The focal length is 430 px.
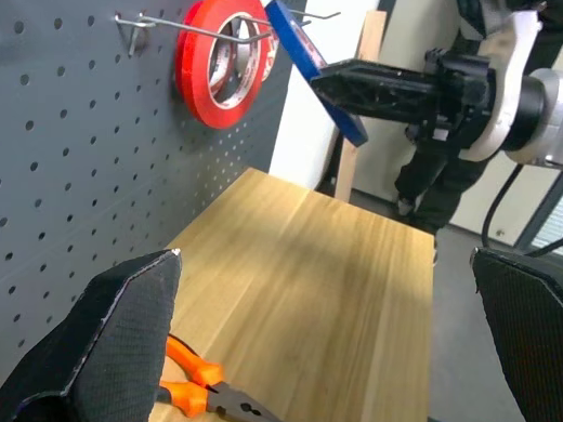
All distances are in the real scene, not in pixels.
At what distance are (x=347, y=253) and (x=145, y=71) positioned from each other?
28.5 centimetres

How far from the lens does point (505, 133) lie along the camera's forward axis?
0.876 ft

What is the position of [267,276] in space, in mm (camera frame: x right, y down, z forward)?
(-13, 64, 412)

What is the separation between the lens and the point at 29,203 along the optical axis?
23.7 cm

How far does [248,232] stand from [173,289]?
364 mm

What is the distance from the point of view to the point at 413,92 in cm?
26.2

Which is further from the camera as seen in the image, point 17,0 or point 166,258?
point 17,0

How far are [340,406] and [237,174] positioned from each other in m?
0.328

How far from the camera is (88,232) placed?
0.296 metres

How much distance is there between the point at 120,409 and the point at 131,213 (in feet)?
0.948

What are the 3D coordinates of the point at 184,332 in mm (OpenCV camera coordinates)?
(-77, 97, 335)

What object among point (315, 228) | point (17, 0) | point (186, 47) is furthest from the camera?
point (315, 228)

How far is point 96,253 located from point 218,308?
110 mm

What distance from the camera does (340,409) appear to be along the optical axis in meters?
0.308

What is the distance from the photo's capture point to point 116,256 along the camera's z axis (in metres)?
0.341

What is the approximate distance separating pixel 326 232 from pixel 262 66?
20.2 cm

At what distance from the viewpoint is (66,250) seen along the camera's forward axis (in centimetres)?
28.1

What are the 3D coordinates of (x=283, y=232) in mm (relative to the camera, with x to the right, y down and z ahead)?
(2, 24, 481)

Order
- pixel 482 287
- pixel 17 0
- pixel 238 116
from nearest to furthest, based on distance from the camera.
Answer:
1. pixel 482 287
2. pixel 17 0
3. pixel 238 116

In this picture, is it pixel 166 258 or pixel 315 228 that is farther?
pixel 315 228

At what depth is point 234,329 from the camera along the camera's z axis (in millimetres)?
349

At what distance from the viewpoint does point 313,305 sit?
392 mm

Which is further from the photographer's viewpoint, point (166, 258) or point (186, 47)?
point (186, 47)
